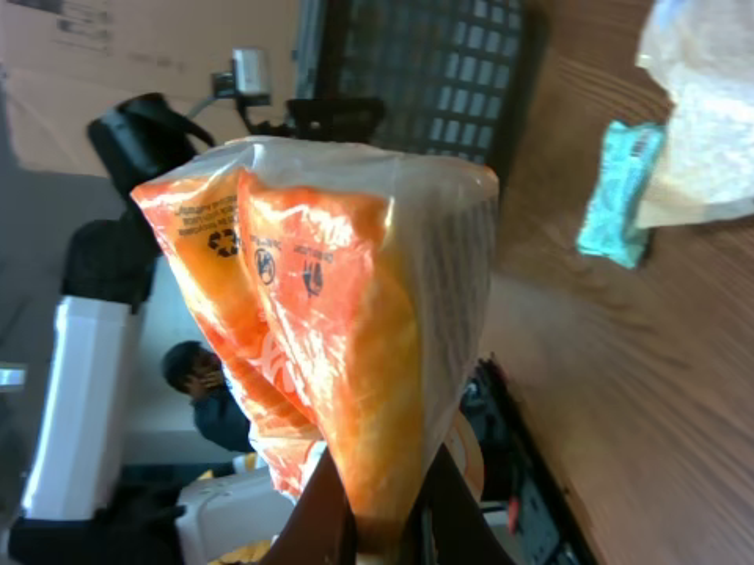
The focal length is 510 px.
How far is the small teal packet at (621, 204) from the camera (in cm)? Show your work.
True size ~ 11.2 cm
Edge pixels: (608, 256), (643, 124)
Size in pixels = sqrt((643 - 608)**2 + (256 - 124)**2) = 137 px
Depth = focal length * true size / size in pixels = 510 * 11.2 / 137 = 41.7 cm
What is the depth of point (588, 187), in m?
0.509
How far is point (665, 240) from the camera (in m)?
0.408
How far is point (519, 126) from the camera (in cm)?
65.0
